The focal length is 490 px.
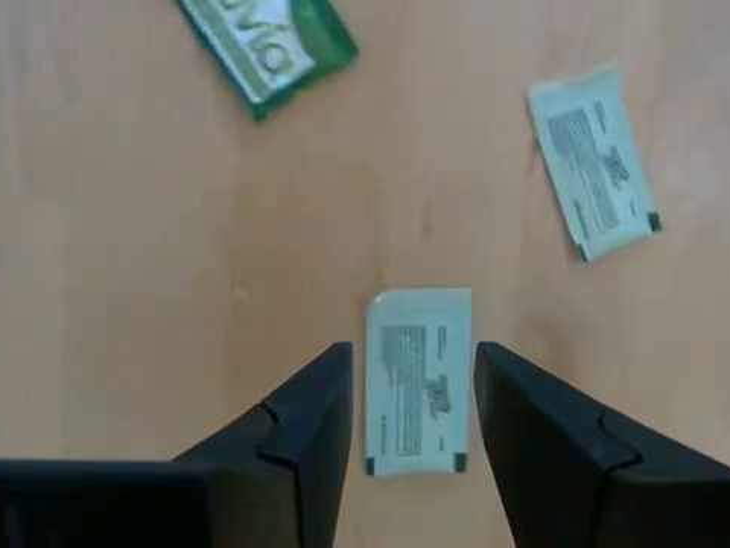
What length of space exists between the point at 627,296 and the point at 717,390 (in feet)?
0.184

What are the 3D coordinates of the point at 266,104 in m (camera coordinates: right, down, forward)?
(-0.029, -0.050, 0.145)

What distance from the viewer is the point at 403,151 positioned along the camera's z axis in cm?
15.7

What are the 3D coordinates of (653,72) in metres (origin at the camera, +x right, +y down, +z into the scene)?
(0.103, -0.072, 0.176)

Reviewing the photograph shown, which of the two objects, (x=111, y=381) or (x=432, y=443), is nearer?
(x=111, y=381)

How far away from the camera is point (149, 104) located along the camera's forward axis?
0.458 feet

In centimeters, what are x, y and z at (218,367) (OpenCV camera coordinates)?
(-4.5, 2.8, 14.7)

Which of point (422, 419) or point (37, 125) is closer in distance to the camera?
point (37, 125)

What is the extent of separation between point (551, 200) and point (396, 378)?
0.264 feet

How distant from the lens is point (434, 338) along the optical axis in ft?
0.532

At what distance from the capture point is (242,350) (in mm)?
149

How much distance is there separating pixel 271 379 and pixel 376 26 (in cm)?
11.5

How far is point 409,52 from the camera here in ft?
0.513

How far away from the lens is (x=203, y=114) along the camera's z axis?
5.63 inches

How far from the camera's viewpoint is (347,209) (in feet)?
0.505

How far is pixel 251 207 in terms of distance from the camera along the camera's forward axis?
14.7 centimetres

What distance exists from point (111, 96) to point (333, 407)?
0.114 m

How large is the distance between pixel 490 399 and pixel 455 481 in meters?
0.090

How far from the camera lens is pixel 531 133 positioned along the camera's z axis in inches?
6.58
